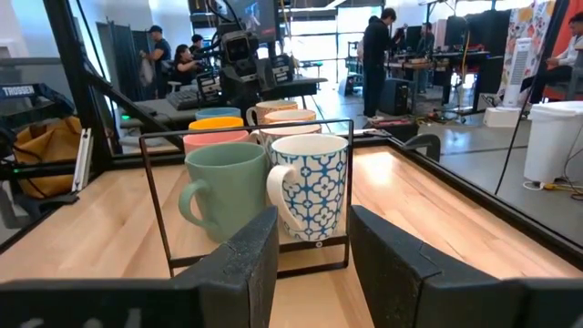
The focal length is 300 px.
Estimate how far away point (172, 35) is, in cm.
449.6
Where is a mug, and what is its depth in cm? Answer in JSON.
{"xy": [306, 179], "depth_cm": 30.0}
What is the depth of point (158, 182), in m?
0.600
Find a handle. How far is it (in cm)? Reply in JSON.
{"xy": [282, 172], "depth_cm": 28.2}
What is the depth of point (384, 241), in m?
0.075
